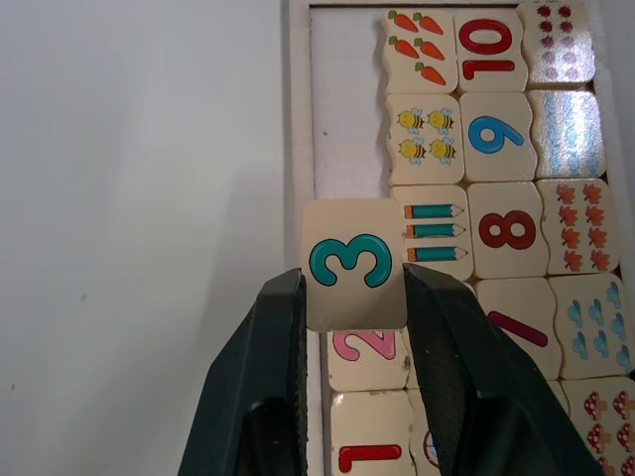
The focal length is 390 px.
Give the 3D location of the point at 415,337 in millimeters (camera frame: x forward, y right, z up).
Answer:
(91, 23, -23)

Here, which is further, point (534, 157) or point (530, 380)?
point (534, 157)

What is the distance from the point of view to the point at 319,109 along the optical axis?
0.494ft

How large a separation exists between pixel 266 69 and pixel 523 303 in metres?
0.131

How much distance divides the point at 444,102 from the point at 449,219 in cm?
4.5

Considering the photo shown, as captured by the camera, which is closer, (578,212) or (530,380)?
(530,380)

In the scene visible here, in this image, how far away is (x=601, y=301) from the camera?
14.0 centimetres

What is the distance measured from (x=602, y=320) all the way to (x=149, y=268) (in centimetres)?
16.6

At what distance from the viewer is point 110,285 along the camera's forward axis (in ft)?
0.463

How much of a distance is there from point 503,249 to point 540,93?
0.063 meters

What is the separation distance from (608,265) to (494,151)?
0.194 feet

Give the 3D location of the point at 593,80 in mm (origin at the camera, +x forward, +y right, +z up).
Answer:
(152, 110, 63)

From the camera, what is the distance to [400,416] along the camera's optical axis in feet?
0.437

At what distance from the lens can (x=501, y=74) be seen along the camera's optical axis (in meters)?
0.150

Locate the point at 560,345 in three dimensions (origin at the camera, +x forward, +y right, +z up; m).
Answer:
(0.138, 0.087, -0.038)

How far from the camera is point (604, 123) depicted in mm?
151

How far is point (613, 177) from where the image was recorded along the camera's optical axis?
14.8 cm

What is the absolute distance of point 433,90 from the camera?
0.488 ft

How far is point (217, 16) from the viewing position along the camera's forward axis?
0.513 feet
